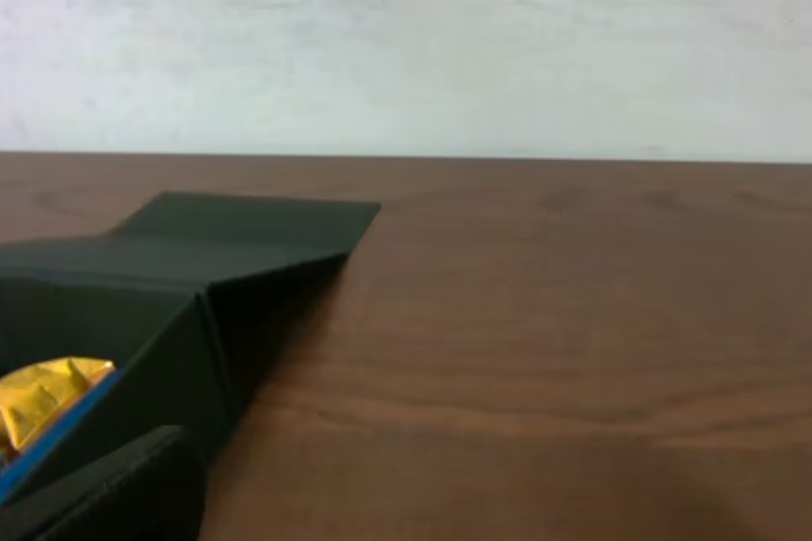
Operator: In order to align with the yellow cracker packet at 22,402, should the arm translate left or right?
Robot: Left
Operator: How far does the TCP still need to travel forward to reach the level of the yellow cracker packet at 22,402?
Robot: 14.9 centimeters
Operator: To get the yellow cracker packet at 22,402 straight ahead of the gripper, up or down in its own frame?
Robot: Down
